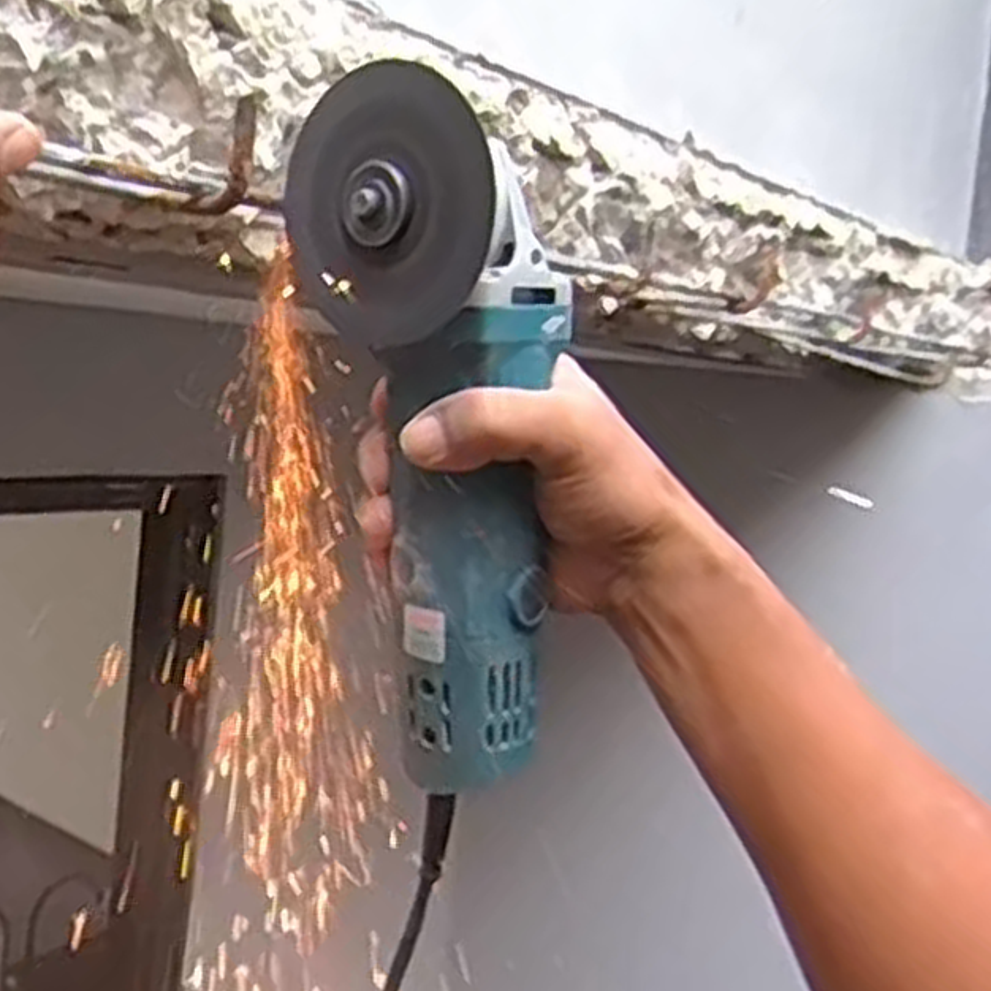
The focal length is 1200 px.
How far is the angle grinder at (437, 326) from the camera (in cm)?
46.4
